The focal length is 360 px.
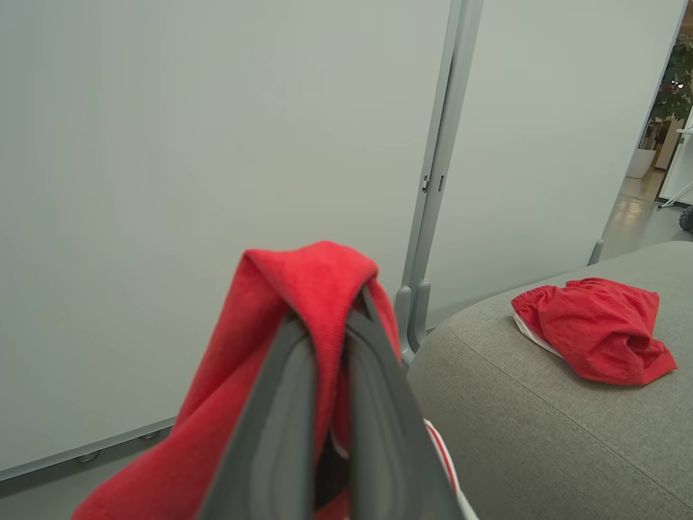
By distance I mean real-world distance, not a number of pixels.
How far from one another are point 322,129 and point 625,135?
3.732ft

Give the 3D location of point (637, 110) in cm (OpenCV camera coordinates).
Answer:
(92.9, -48.0, 114.5)

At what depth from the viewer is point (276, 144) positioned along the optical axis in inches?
20.54

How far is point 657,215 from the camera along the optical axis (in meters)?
3.023

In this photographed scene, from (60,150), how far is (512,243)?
3.399 ft

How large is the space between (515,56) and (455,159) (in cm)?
24.4

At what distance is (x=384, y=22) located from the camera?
0.542 metres

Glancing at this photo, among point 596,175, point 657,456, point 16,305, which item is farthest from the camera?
point 596,175

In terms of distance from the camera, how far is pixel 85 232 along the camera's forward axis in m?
0.421

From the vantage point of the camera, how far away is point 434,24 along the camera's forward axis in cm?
60.4

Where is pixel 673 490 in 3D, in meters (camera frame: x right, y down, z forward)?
(0.304, 0.214, 0.334)

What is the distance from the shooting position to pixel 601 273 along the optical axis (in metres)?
0.730

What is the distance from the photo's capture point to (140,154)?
0.421m

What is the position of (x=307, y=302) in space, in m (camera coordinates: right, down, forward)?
(-0.009, 0.009, 0.079)

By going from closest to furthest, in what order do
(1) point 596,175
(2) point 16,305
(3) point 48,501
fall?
(2) point 16,305 → (3) point 48,501 → (1) point 596,175

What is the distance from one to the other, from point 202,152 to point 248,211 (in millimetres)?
114

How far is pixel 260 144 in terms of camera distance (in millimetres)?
507

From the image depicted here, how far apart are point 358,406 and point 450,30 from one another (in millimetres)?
740

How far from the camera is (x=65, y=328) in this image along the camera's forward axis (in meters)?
0.452

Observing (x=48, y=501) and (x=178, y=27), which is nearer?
(x=178, y=27)

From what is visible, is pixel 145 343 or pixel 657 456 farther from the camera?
pixel 145 343

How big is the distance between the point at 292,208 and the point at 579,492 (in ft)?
1.666

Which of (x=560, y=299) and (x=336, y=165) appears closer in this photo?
(x=560, y=299)
